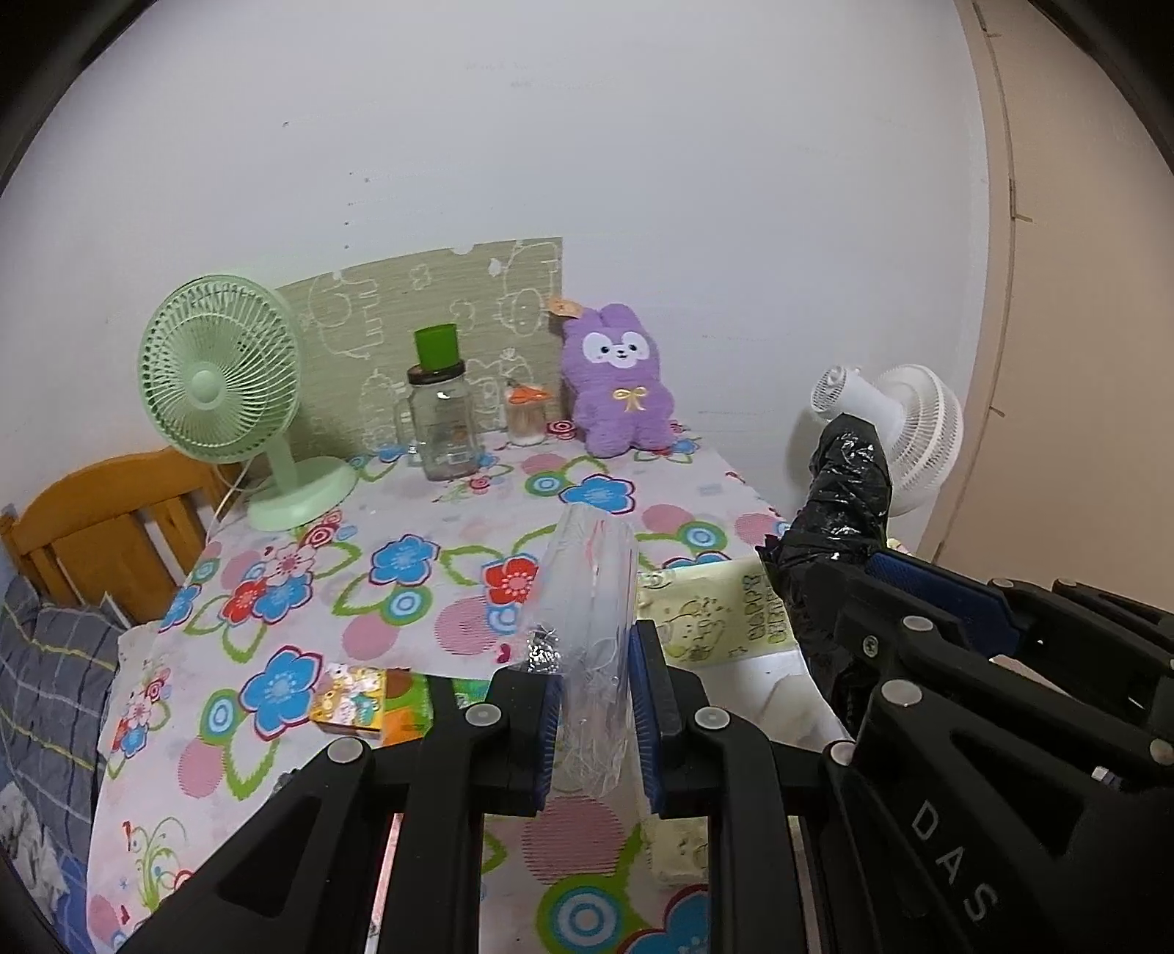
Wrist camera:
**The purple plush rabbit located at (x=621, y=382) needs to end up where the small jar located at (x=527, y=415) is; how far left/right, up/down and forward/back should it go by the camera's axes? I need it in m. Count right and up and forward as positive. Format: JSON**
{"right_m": -0.123, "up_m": -0.035, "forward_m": 0.034}

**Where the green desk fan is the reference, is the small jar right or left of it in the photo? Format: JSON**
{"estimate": "right"}

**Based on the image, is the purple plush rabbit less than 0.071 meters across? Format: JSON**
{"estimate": false}

